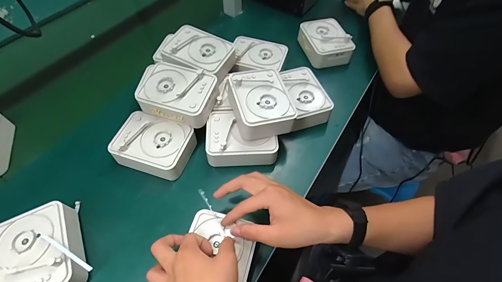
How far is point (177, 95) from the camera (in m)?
0.46
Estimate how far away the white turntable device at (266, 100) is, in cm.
48.3
